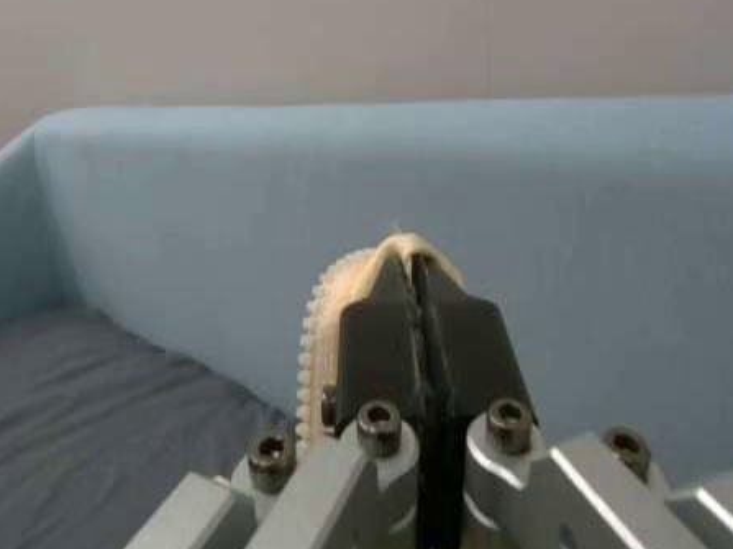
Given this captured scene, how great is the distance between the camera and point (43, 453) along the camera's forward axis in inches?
31.75

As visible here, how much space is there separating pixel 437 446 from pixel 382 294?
0.042 meters

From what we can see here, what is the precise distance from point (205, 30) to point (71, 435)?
1.940 feet

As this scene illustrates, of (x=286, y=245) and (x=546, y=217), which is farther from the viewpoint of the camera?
(x=286, y=245)

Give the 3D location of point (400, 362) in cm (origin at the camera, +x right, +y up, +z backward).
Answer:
(0.7, -1.4, -11.1)

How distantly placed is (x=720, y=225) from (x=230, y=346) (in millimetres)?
787

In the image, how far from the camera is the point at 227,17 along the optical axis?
96.7 cm

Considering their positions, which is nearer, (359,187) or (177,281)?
(359,187)

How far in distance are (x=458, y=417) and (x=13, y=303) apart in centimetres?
150.6

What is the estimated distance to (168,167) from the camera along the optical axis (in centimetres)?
97.8

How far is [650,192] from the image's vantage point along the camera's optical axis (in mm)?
513

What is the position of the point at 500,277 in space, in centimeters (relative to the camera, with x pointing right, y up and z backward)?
(15.6, -0.3, -62.6)

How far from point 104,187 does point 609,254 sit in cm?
101.6

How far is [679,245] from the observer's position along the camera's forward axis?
506 millimetres

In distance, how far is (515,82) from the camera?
69.9cm

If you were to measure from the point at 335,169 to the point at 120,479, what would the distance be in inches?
17.75

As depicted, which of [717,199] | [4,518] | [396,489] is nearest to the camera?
[396,489]

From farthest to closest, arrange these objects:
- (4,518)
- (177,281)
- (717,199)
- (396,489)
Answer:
(177,281), (4,518), (717,199), (396,489)

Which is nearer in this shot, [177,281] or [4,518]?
[4,518]

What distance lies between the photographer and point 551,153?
1.855 feet

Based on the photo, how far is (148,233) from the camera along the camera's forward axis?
1.078 metres

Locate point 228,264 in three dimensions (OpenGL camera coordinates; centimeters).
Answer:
(-24.4, 1.4, -93.8)

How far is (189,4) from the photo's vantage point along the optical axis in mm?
1018
